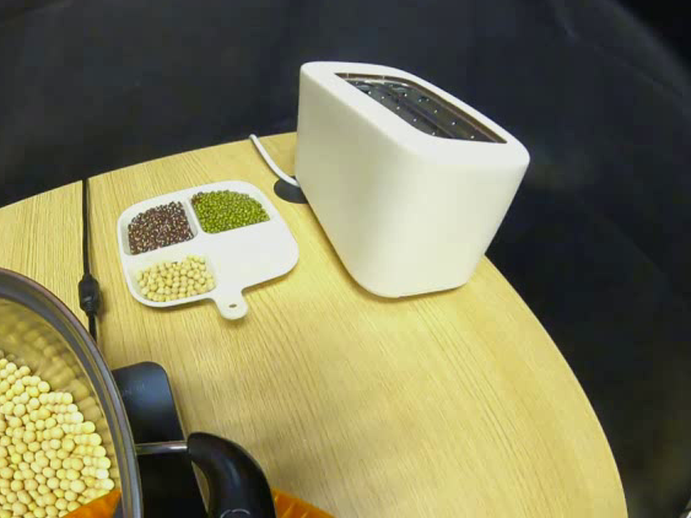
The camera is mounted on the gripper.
the wooden table @ <440, 422> camera depth = 24.2 centimeters.
the surface at <465, 286> camera depth = 33.7 centimeters.
the surface at <333, 253> camera depth = 33.7 centimeters.
